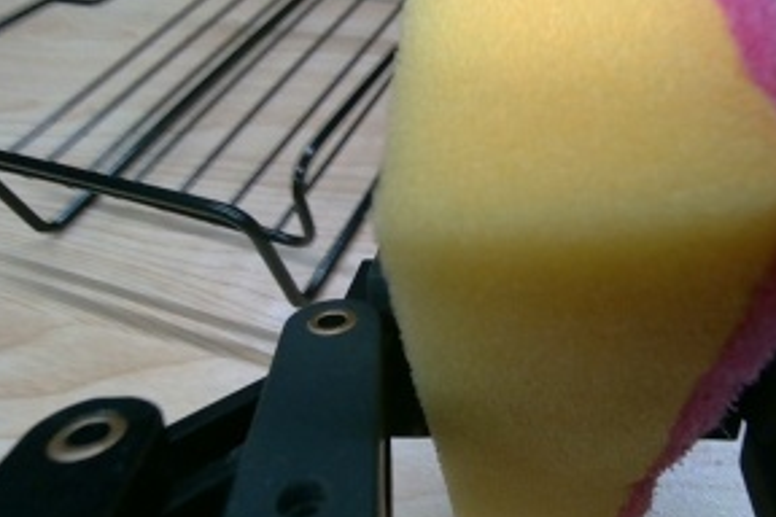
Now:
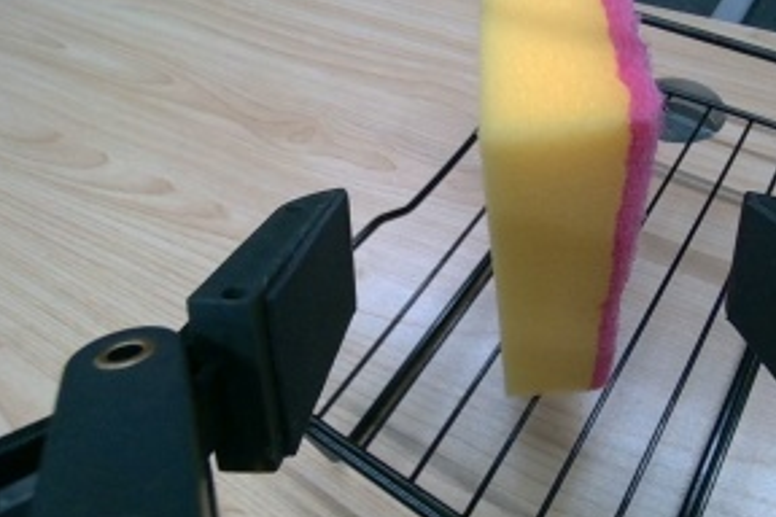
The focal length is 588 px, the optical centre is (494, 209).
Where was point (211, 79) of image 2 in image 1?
out of view
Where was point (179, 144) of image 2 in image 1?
out of view
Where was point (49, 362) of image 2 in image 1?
out of view
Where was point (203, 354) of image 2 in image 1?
on the gripper
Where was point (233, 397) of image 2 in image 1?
on the gripper
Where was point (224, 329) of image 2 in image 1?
on the gripper
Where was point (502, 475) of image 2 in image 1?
hidden
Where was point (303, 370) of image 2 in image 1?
on the gripper
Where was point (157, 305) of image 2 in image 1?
out of view
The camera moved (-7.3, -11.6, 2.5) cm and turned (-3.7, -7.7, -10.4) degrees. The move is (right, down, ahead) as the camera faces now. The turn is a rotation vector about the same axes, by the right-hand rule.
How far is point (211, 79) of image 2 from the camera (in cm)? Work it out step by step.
Same point in image 1: out of view, so can't triangulate
Estimated depth ≈ 34.6 cm
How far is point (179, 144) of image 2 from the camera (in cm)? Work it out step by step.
Same point in image 1: out of view, so can't triangulate
Estimated depth ≈ 31.2 cm
